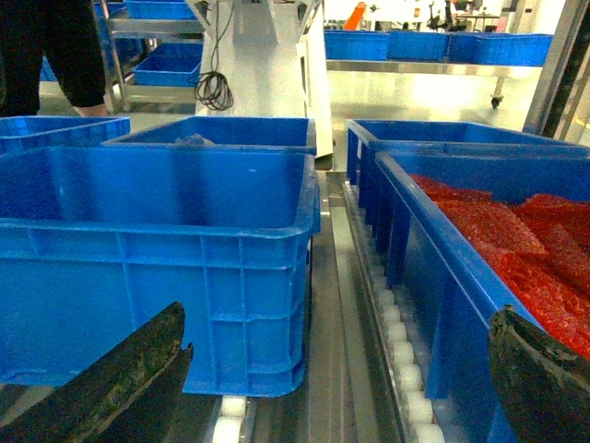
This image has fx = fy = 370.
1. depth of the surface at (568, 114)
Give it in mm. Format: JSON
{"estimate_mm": 806}
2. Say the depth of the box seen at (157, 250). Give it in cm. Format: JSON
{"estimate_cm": 27.9}
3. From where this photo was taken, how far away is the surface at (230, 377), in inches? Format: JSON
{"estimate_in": 12.8}
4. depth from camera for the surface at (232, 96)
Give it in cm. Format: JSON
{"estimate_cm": 132.1}
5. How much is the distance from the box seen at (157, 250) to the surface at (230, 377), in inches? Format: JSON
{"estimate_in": 5.2}
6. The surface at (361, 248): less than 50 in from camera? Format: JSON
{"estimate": true}
